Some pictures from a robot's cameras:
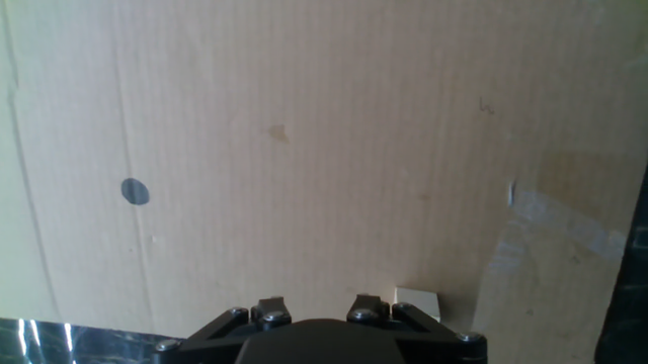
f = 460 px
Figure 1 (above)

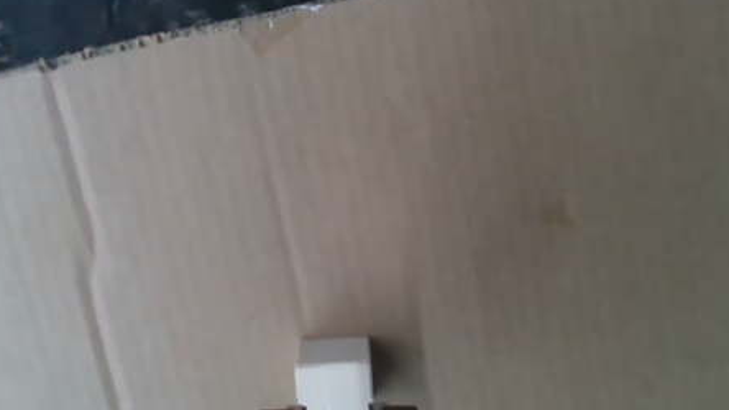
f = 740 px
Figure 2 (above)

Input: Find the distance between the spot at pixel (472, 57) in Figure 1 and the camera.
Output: Depth: 284 millimeters.
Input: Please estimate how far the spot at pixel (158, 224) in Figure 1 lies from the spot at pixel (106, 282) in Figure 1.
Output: Estimated: 77 millimeters.
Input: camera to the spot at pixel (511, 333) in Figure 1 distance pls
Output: That's 344 millimeters.
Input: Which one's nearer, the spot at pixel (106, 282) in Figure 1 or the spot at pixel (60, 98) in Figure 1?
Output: The nearer one is the spot at pixel (60, 98) in Figure 1.
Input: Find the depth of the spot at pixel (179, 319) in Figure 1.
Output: Looks like 384 millimeters.
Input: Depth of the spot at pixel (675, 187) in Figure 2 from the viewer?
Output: Approximately 311 millimeters.
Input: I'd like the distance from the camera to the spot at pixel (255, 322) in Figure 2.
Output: Estimated at 317 millimeters.
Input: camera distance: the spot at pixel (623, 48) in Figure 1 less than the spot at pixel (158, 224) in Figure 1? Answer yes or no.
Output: yes
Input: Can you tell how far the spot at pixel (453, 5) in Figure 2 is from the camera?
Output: The depth is 298 millimeters.
